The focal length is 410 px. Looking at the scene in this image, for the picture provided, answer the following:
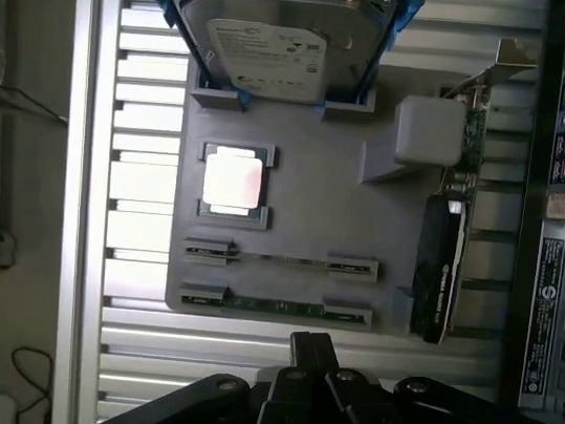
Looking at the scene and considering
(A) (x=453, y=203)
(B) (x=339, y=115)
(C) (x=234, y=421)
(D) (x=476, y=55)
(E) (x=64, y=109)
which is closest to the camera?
(C) (x=234, y=421)

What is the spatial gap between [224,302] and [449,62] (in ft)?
0.830

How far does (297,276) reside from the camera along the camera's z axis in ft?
1.052

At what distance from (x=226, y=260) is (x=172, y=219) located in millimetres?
58

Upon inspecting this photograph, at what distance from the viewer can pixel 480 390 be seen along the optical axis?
0.324 metres

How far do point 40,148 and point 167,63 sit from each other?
1.053 metres

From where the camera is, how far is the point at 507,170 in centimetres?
32.6

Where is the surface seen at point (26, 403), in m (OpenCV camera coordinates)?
(-0.780, 0.584, 1.207)

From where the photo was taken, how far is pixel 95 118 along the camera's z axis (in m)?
0.335

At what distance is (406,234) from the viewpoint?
0.319m

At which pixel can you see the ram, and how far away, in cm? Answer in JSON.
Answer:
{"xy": [277, 308], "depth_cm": 32.1}

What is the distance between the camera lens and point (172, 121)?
331 mm

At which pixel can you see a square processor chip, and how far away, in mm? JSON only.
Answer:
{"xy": [231, 179], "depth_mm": 308}

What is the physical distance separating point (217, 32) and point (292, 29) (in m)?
0.040

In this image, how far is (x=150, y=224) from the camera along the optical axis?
1.088ft

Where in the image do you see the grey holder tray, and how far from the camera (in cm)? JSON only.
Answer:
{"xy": [361, 226], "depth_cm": 32.0}

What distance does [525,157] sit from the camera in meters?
0.324

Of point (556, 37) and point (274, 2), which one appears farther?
point (556, 37)

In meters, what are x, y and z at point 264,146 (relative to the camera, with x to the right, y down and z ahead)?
(-0.013, -0.048, 0.311)

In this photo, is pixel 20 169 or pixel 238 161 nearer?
pixel 238 161
